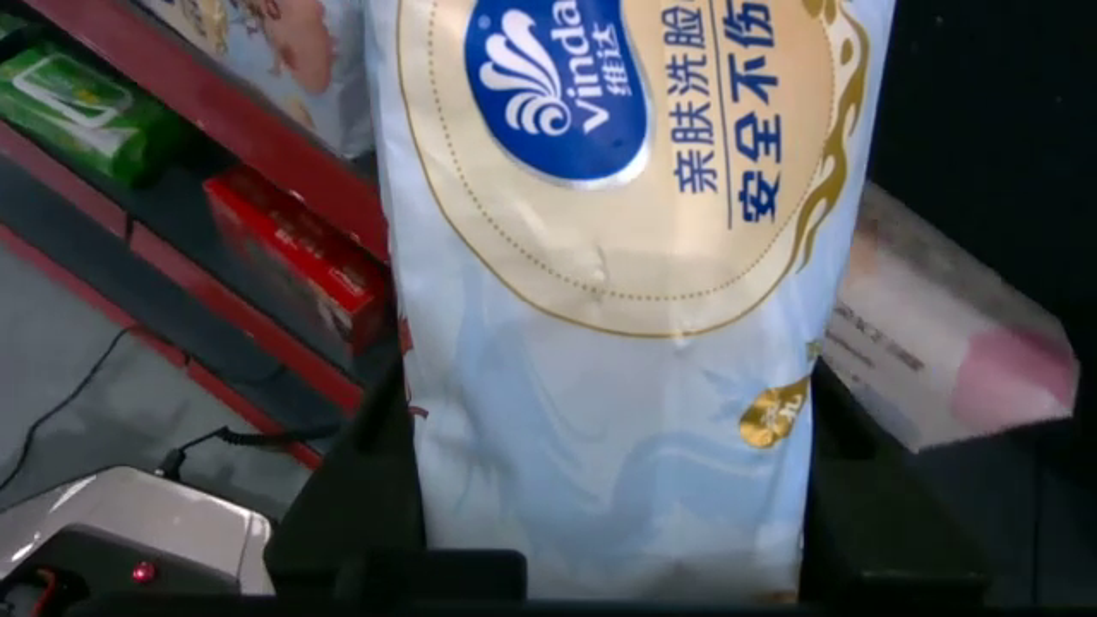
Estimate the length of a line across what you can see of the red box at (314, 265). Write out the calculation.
Physical size ~ 25.2 cm
Edges: (224, 174), (379, 331)
Size in the image = sqrt((379 - 224)**2 + (331 - 174)**2) = 221 px
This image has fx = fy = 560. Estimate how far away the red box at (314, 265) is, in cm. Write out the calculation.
Distance from the camera = focal length * physical size / size in the image = 560 * 25.2 / 221 = 63.9 cm
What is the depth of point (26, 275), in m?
1.133
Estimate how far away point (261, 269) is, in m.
0.681
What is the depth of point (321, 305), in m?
0.652
